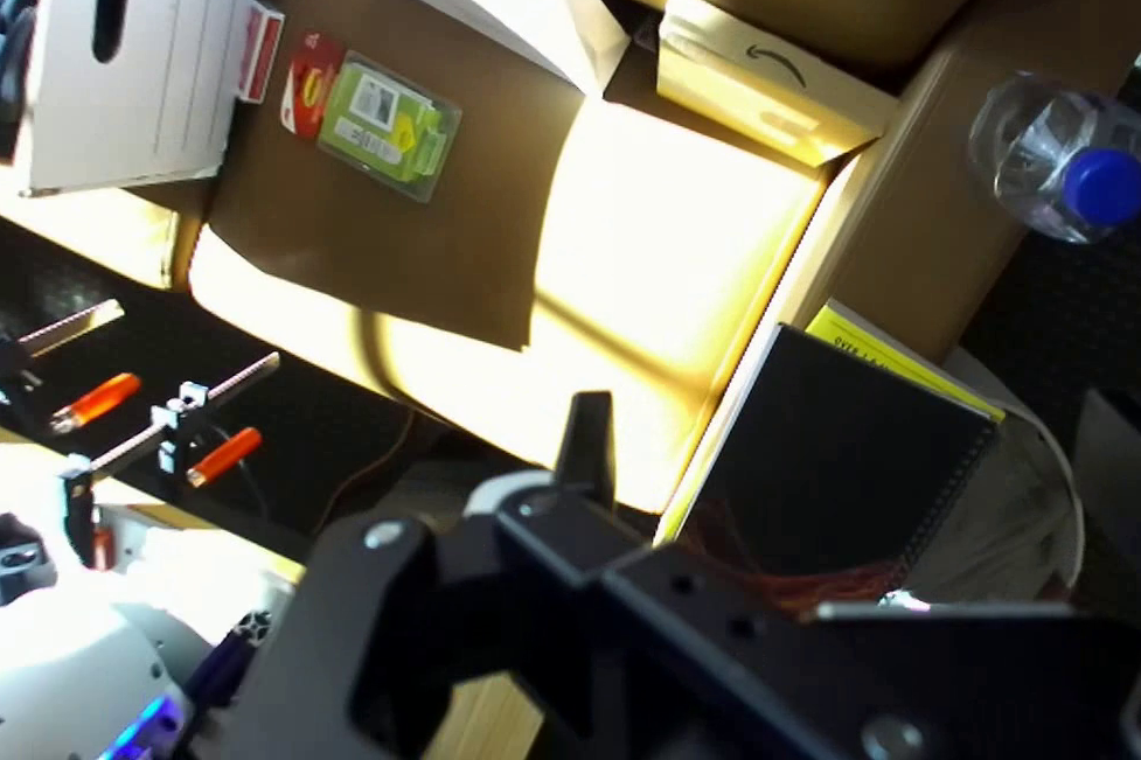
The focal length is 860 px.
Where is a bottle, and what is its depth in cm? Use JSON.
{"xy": [1050, 152], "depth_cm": 37.3}
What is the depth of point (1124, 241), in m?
1.168
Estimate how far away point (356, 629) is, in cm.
9.0
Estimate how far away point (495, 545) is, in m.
0.112
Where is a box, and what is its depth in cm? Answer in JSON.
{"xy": [168, 72], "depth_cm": 73.6}
